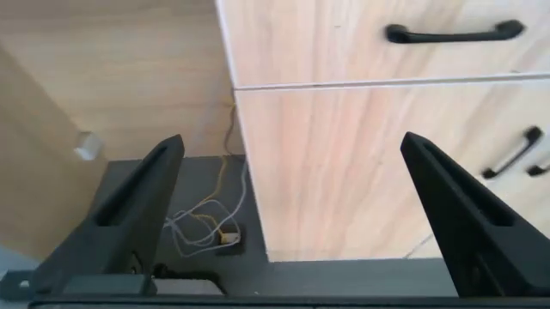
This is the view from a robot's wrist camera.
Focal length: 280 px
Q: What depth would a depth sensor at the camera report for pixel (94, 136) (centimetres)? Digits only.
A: 116.1
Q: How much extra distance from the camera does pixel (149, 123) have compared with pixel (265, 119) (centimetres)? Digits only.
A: 69.8
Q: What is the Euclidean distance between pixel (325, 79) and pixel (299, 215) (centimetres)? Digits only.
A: 44.3
